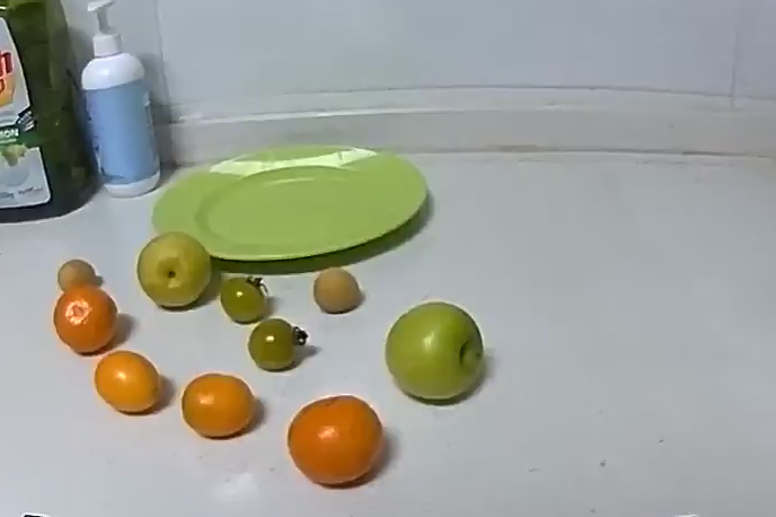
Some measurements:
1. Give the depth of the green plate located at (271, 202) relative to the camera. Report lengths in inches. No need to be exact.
approx. 23 in
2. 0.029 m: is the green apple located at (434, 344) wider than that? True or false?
true
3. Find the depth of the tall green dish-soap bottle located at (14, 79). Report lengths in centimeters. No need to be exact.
approx. 53 cm
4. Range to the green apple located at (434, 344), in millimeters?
approx. 338 mm
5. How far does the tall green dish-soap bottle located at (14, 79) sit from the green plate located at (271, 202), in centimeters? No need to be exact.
approx. 26 cm
